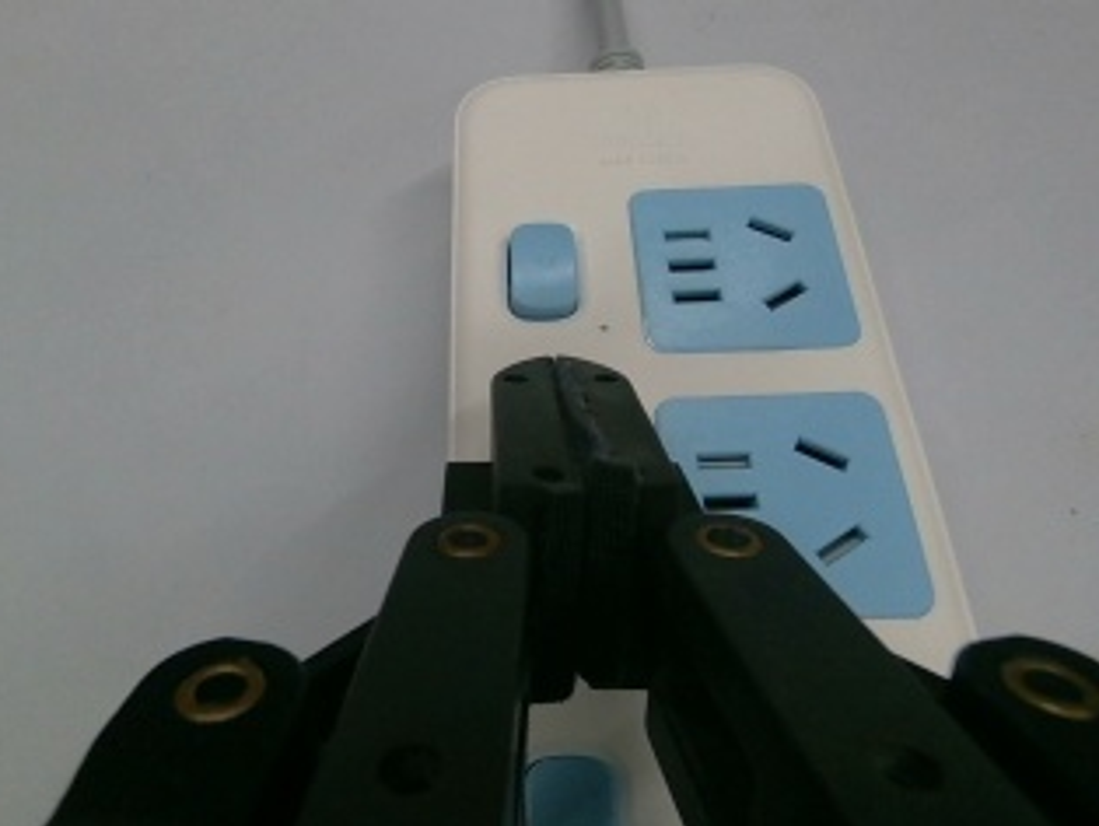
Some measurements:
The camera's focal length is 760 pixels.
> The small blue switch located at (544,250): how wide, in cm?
1.1cm
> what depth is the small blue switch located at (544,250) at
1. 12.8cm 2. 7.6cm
1.
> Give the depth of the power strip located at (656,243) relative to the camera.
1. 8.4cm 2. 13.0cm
2.
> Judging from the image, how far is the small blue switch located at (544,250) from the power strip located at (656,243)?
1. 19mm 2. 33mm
1.
